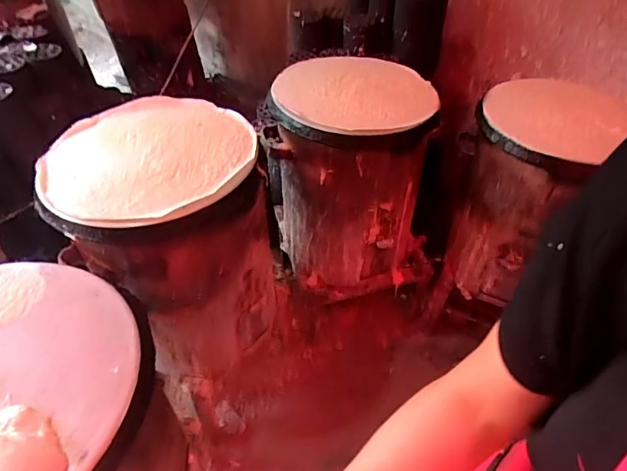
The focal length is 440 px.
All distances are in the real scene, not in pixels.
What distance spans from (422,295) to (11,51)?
151.1 cm

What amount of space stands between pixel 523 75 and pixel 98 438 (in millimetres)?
1712

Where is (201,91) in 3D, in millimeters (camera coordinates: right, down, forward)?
(-607, -789, 2466)

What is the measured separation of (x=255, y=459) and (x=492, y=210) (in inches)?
36.79

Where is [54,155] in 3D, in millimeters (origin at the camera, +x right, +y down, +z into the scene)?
(-470, -145, 841)

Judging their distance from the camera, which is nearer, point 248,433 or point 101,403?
point 101,403

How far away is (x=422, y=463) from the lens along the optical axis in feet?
1.183

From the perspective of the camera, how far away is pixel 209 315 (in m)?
0.934

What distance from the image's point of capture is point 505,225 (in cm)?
108.2

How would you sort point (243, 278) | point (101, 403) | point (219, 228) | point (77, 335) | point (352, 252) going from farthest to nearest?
1. point (352, 252)
2. point (243, 278)
3. point (219, 228)
4. point (77, 335)
5. point (101, 403)

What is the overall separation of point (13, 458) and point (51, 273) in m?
0.268

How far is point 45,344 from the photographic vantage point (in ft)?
1.860

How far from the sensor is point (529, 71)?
1591 millimetres

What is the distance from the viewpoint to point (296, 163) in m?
1.033

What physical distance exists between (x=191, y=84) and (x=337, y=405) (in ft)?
5.756

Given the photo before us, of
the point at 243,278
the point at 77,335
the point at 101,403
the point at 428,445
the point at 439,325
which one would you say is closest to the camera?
the point at 428,445

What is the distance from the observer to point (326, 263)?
4.045ft

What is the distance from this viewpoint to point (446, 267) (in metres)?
1.282

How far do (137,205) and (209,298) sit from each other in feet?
0.792

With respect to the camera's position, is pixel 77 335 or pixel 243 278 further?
pixel 243 278

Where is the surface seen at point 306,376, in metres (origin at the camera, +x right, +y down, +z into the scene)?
(-0.022, 0.452, 1.422)

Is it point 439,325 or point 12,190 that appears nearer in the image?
point 12,190

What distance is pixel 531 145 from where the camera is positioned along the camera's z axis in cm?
90.7
